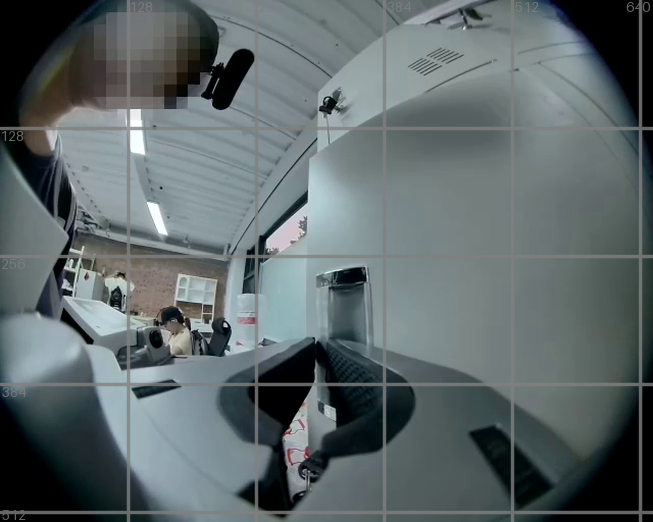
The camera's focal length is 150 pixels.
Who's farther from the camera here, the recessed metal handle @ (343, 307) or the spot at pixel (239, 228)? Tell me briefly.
That's the spot at pixel (239, 228).

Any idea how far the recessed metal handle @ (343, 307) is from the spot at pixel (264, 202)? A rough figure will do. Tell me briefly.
Just about 2289 mm.

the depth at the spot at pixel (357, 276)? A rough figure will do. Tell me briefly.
About 104 mm.

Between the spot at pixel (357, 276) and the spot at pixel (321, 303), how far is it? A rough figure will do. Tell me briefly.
approx 33 mm

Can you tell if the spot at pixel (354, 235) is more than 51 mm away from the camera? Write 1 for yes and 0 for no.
1

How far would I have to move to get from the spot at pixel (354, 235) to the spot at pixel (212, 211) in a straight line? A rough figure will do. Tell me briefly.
Roughly 3230 mm in a straight line.

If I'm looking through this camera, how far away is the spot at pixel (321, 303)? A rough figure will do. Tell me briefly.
112 mm or so.

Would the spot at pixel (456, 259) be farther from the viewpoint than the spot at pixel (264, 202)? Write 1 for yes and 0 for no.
0

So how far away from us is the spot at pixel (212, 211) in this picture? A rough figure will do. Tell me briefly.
2409 mm.

